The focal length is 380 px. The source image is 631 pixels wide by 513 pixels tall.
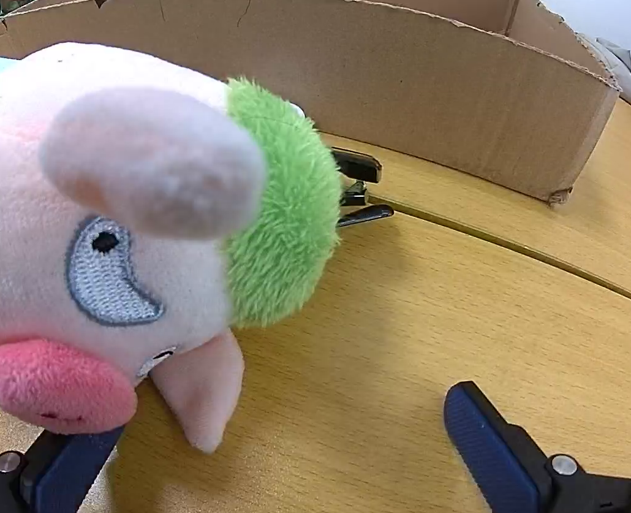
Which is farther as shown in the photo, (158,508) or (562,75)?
(562,75)

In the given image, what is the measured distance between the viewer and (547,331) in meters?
0.135

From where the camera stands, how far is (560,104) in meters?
0.135

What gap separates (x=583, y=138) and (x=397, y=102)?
0.096 m

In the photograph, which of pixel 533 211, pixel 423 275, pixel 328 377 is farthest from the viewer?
pixel 533 211

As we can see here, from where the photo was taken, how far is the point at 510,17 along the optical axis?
313 millimetres

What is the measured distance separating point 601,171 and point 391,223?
0.199m

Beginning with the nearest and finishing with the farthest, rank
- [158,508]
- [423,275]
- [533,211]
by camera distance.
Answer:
[158,508] < [423,275] < [533,211]

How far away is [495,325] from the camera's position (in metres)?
0.136

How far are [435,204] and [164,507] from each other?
6.55 inches

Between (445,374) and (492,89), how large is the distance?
0.402 feet

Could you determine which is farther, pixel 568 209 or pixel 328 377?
pixel 568 209

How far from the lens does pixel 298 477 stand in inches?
3.89

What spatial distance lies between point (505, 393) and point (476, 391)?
31 mm

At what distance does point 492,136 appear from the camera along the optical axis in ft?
0.538

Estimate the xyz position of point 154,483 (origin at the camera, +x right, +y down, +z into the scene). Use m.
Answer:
(-0.048, 0.070, 0.092)

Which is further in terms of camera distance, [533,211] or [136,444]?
[533,211]

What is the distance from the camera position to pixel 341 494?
0.096 meters

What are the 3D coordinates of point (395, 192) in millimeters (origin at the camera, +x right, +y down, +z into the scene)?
(38, -31, 175)

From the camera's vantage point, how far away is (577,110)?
133mm

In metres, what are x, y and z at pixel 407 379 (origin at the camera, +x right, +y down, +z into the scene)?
(0.032, 0.041, 0.121)

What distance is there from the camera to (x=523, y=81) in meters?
0.134

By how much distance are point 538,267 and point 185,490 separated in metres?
0.169
